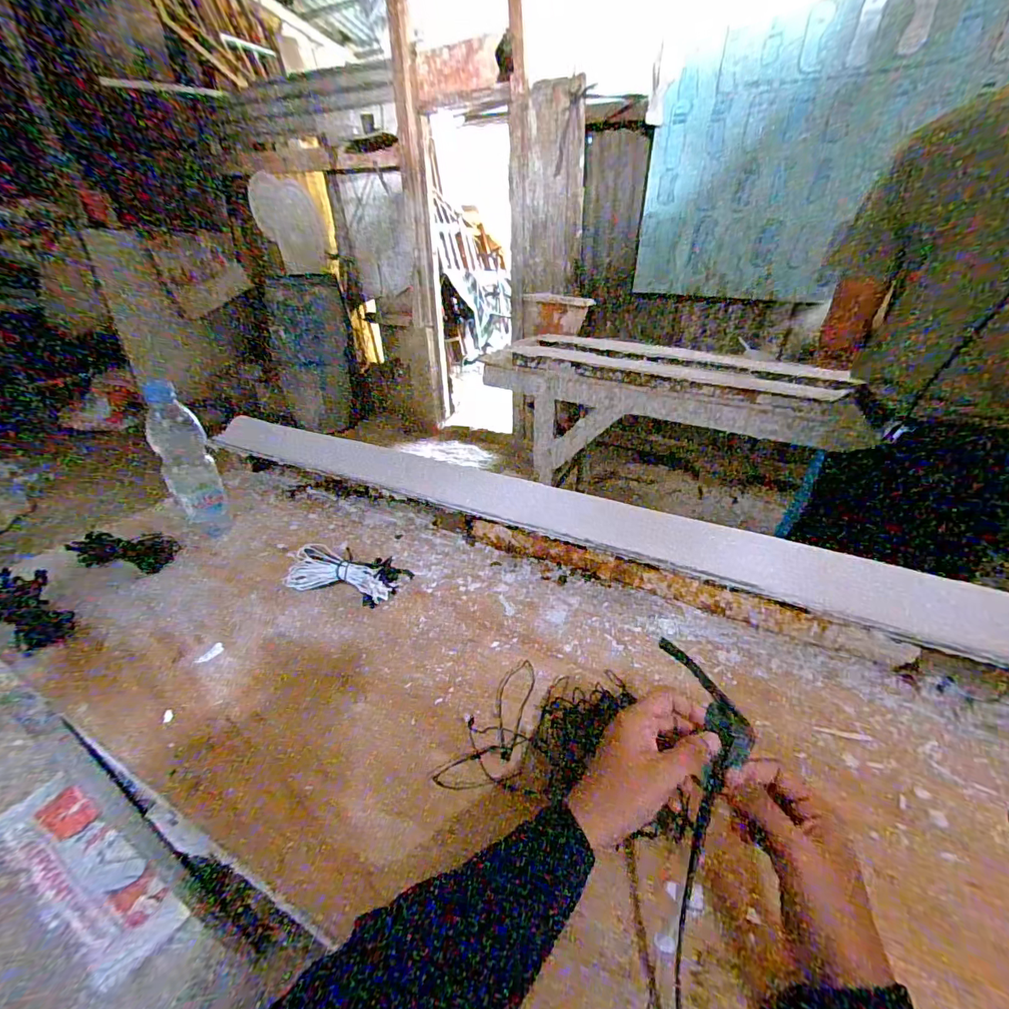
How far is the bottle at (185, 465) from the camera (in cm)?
67.8
